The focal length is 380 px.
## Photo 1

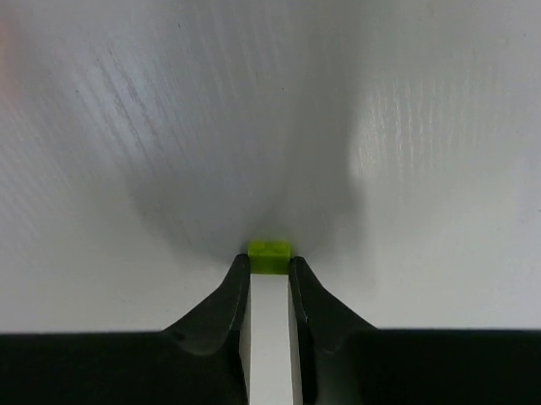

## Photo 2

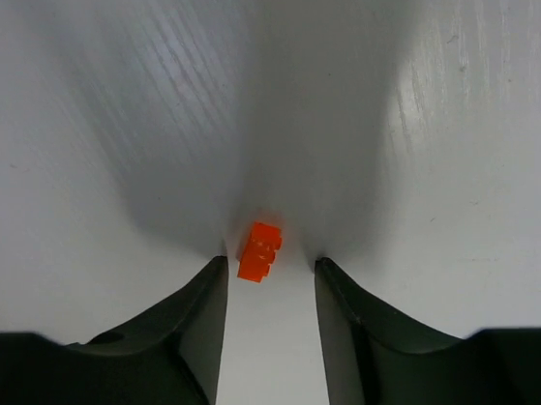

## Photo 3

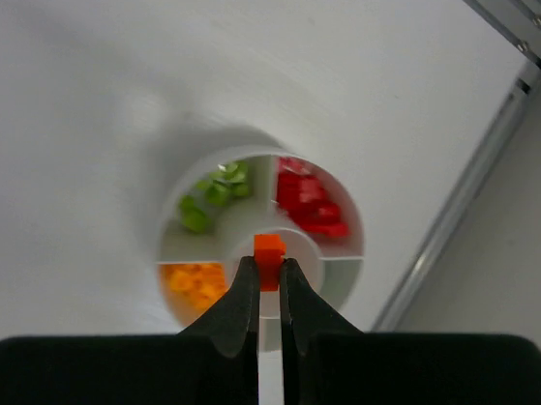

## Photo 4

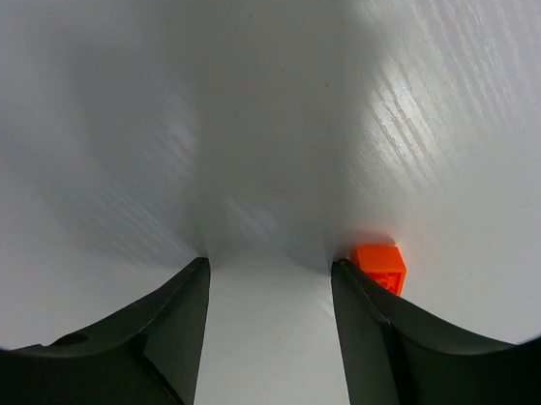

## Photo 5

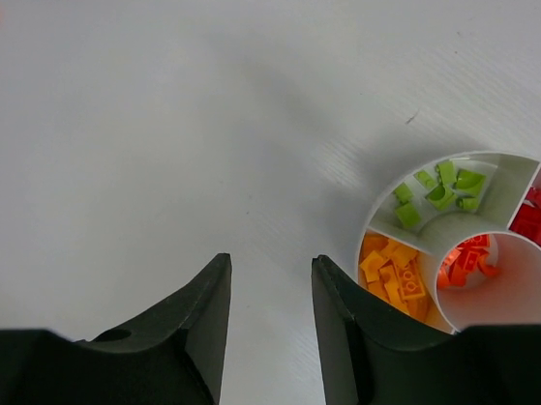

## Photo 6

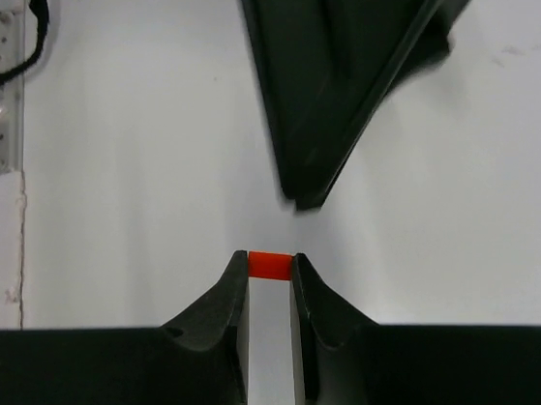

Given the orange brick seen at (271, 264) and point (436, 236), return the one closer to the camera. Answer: The orange brick seen at (271, 264)
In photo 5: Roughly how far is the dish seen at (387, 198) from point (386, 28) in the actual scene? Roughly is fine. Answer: 0.14 metres
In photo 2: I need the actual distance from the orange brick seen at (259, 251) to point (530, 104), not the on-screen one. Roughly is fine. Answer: 0.10 metres
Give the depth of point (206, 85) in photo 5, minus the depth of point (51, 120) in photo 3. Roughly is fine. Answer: 0.06 metres
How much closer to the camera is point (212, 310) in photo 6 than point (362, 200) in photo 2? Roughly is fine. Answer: 0.04 metres
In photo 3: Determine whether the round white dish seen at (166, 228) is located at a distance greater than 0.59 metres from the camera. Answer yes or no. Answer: No
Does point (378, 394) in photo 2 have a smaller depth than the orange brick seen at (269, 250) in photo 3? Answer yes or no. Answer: Yes
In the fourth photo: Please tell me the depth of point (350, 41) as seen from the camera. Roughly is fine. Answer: 0.10 metres
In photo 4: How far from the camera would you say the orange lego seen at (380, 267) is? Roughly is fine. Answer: 0.13 metres
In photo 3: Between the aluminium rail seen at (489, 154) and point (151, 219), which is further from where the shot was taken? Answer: The aluminium rail seen at (489, 154)
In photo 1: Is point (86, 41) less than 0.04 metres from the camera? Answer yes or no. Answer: No
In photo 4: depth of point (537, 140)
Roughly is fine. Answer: 0.12 metres
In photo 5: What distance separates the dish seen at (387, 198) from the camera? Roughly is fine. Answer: 0.29 metres
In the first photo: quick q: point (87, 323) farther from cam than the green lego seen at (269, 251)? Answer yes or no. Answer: Yes
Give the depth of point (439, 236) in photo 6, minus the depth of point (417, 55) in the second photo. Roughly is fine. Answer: 0.21 metres
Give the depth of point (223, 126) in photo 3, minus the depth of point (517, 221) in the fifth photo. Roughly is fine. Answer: 0.07 metres
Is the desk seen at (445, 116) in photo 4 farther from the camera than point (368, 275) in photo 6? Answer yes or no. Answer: No
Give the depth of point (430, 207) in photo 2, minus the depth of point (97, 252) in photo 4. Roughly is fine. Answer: -0.02 metres
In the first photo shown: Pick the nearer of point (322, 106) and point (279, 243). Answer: Point (322, 106)
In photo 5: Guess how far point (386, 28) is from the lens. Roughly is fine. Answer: 0.31 metres
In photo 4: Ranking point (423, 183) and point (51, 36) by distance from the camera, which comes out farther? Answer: Point (423, 183)
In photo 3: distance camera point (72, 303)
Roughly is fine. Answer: 0.33 metres
